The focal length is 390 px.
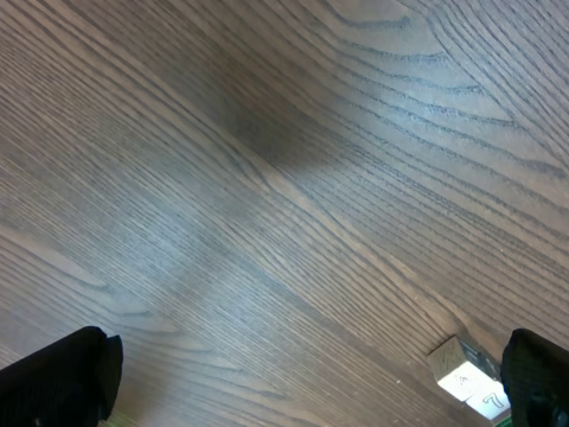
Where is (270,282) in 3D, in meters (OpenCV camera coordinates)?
(-0.010, 0.053, 0.297)

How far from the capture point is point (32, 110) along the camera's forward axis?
0.260m

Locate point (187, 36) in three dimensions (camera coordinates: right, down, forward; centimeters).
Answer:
(-5.8, -10.7, 23.4)

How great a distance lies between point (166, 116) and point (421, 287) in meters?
0.220

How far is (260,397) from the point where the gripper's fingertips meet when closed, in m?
0.285

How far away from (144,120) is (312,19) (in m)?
0.125

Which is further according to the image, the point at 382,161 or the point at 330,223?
the point at 330,223

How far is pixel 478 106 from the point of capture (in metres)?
0.236

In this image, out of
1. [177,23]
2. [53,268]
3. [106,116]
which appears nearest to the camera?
[177,23]

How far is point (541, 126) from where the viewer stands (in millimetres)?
237

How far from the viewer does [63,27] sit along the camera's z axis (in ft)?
0.780

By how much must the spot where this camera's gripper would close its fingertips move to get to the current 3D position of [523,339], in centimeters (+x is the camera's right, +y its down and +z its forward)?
(5.2, -0.5, -1.1)

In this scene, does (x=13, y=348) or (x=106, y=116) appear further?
(x=13, y=348)

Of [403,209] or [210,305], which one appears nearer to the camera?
[403,209]

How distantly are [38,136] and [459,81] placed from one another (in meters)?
0.278

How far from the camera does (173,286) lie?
0.305 metres

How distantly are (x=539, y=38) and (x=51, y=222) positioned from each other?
0.349 meters

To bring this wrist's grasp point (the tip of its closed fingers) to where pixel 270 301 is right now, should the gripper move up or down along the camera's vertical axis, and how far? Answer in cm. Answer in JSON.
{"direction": "down", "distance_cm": 3.6}

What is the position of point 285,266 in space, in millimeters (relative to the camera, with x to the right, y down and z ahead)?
(1, 40, 291)

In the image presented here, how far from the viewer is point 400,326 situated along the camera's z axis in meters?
0.304

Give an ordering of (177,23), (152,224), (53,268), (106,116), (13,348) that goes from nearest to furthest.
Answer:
(177,23)
(106,116)
(152,224)
(53,268)
(13,348)

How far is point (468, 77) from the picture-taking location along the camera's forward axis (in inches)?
9.06

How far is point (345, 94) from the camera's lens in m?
0.240

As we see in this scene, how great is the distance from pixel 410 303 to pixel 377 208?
0.279ft

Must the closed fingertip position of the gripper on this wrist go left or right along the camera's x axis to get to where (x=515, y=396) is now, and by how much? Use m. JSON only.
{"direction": "right", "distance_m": 0.051}

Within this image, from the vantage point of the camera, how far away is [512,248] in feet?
0.890

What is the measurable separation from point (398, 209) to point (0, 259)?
308 millimetres
